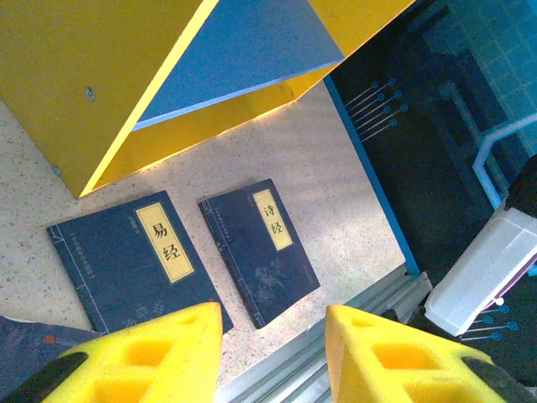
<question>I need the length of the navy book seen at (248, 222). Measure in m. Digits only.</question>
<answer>0.183</answer>
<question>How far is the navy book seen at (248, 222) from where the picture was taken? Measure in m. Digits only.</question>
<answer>0.472</answer>
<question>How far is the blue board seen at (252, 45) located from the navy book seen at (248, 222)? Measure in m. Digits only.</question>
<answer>0.235</answer>
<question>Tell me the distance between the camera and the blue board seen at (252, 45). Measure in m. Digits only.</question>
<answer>0.414</answer>
